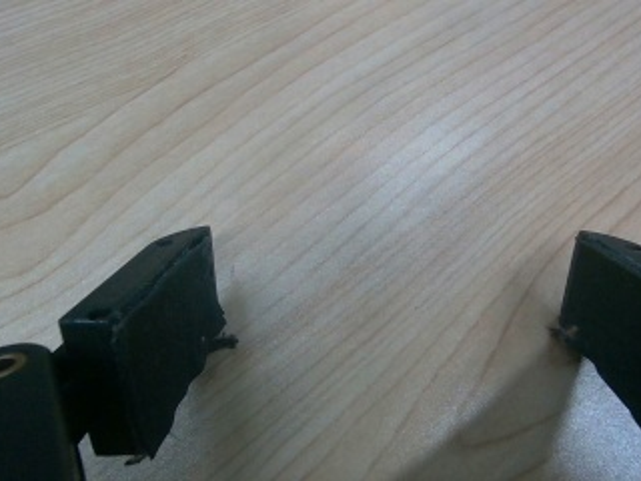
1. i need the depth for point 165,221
approximately 11.5 centimetres
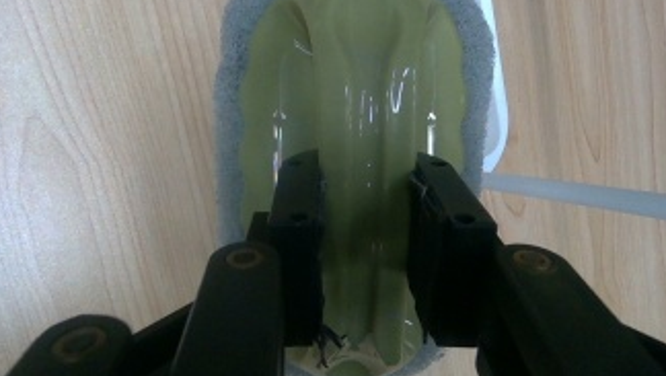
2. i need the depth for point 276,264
approximately 7.1 centimetres
